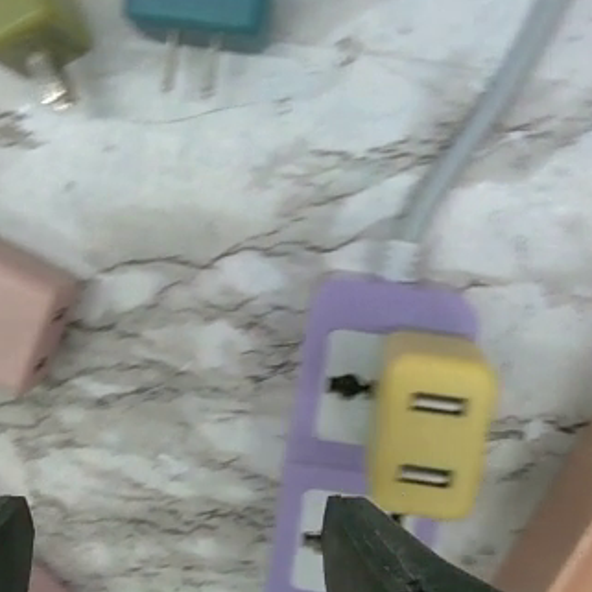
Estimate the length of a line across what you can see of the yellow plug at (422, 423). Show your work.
Physical size ≈ 2.7 cm
Endpoints: (374, 416), (487, 434)
Apparent size = √((487 − 374)² + (434 − 416)²) = 114 px
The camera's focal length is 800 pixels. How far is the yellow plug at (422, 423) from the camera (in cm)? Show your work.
Depth = focal length × physical size / apparent size = 800 × 2.7 / 114 = 18.9 cm
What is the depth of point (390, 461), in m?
0.193
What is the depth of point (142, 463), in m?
0.283
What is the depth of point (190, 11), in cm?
22.1
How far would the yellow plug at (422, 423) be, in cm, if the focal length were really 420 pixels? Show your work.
Depth = focal length × physical size / apparent size = 420 × 2.7 / 114 = 9.9 cm
